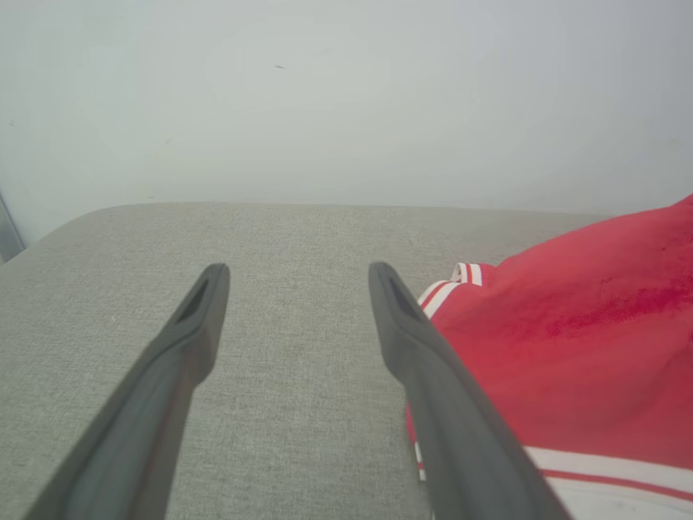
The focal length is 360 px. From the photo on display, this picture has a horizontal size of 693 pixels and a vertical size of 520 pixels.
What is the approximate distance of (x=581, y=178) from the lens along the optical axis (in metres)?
0.632

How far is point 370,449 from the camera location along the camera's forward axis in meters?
0.200

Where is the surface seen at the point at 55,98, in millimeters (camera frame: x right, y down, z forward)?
(-509, -284, 549)

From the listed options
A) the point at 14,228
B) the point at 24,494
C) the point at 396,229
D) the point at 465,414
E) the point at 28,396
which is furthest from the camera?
the point at 14,228

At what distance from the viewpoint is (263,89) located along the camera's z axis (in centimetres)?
55.0

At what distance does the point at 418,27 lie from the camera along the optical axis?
0.508 meters

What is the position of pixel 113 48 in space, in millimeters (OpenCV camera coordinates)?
(-372, -341, 509)

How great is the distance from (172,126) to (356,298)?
0.496 metres

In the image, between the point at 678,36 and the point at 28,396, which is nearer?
the point at 28,396

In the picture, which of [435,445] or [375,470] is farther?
[375,470]

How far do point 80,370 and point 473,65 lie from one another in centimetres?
61.2

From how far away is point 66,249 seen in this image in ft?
1.193

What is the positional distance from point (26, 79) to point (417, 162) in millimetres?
694

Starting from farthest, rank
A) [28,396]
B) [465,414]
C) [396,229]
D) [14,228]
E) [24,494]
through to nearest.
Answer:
1. [14,228]
2. [396,229]
3. [28,396]
4. [24,494]
5. [465,414]

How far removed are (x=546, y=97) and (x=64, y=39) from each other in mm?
774

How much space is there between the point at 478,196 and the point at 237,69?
0.464 meters

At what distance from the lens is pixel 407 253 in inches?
14.22

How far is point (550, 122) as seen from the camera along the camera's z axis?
1.909 feet

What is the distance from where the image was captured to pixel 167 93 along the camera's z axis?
0.550m

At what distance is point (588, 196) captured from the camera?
2.131 feet

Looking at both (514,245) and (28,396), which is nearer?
(28,396)

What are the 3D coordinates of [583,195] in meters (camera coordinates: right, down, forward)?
(0.417, -0.114, 0.650)

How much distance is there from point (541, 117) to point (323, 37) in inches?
14.43
